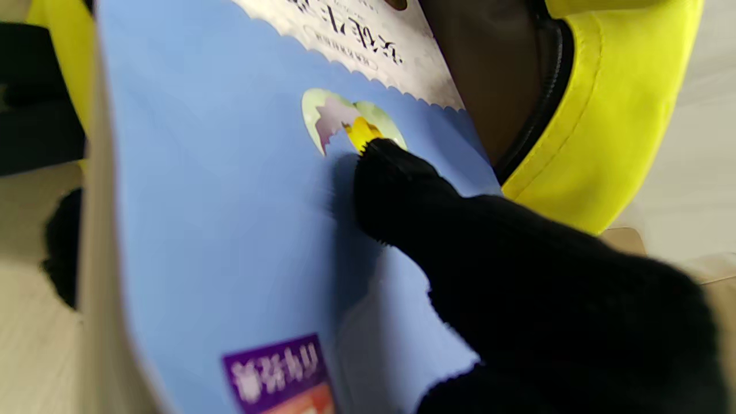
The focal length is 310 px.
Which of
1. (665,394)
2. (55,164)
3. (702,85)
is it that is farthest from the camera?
(702,85)

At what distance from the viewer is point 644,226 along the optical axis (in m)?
0.438

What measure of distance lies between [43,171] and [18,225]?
0.080ft

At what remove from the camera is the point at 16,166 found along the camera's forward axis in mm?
119

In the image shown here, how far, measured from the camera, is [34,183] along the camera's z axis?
0.426 feet

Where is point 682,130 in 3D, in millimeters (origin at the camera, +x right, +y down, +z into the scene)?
(492, -113, 462)

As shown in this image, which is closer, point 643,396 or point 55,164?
point 643,396

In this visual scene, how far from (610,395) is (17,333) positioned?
187mm

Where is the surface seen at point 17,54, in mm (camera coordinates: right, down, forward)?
(-135, -61, 122)

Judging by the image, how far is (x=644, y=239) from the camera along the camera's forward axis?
43.2 cm

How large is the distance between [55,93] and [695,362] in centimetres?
20.5

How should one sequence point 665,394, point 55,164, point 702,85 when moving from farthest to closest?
1. point 702,85
2. point 55,164
3. point 665,394

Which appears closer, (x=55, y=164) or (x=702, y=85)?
(x=55, y=164)

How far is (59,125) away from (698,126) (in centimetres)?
71.0

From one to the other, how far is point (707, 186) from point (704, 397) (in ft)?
1.880

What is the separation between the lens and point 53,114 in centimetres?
12.5

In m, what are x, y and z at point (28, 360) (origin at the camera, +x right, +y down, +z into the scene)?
(-0.129, 0.061, 0.121)

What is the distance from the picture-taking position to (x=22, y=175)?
12.7 centimetres

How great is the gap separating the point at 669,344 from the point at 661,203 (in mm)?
557

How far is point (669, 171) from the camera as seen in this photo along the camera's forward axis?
0.450m

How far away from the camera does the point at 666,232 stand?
0.421m

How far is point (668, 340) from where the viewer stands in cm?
4.3

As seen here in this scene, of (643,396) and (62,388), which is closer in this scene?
(643,396)
